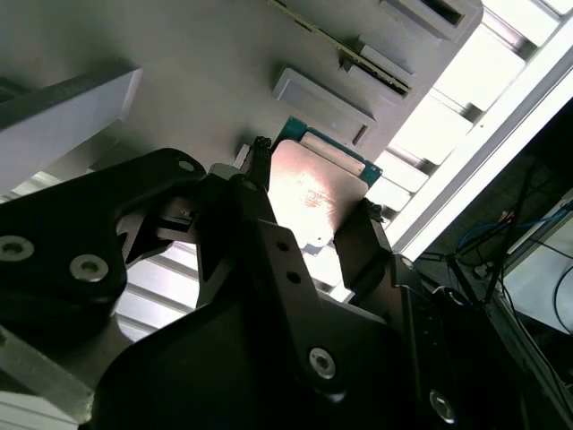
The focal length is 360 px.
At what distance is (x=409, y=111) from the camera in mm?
200

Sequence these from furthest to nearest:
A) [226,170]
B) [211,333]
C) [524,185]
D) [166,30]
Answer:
[524,185]
[166,30]
[226,170]
[211,333]

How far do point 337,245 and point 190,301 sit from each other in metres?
0.180

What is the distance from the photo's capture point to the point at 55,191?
0.079 metres

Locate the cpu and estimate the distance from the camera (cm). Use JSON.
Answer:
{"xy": [308, 196], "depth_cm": 14.9}

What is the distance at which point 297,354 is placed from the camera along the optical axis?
62 millimetres

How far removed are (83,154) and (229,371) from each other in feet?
0.677

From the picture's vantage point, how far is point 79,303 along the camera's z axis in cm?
6.1

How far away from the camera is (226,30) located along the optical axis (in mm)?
181

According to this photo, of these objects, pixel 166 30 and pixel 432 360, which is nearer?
pixel 432 360

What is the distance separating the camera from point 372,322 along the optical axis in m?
0.086

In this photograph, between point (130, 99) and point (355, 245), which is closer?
point (355, 245)

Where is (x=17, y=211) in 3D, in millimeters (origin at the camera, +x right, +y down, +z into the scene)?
(-53, 0, 70)

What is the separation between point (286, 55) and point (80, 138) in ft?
0.360

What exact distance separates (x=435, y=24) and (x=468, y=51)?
1.77 inches

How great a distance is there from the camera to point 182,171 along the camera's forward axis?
0.105m

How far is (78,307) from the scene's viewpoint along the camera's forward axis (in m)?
0.061

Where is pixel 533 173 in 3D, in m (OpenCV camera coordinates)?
(0.777, -0.125, 1.101)
